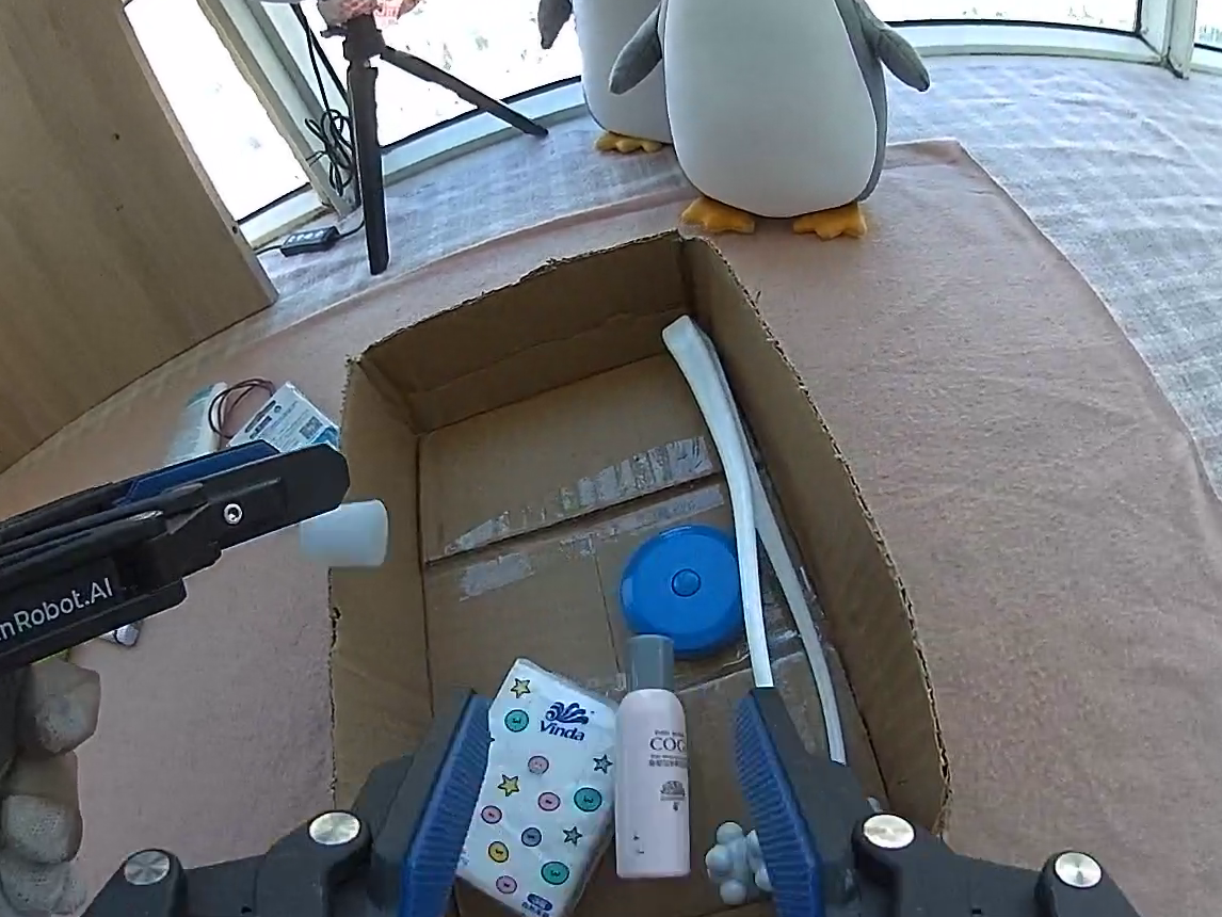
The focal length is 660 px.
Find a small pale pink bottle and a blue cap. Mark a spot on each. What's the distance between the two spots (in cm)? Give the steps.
Small pale pink bottle: pixel (649, 811), depth ~ 16.9 cm
Blue cap: pixel (679, 585), depth ~ 23.5 cm
Difference in the image plane ~ 5.9 cm
Depth difference = 23.5 - 16.9 = 6.6 cm
Straight-line distance = sqrt(difference in the image plane**2 + depth difference**2) = sqrt(5.9**2 + 6.6**2) = 8.9 cm
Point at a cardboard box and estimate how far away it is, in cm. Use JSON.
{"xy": [526, 432], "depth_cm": 30.8}
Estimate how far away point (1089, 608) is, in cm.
20.1
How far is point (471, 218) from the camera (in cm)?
44.7
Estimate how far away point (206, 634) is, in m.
0.314
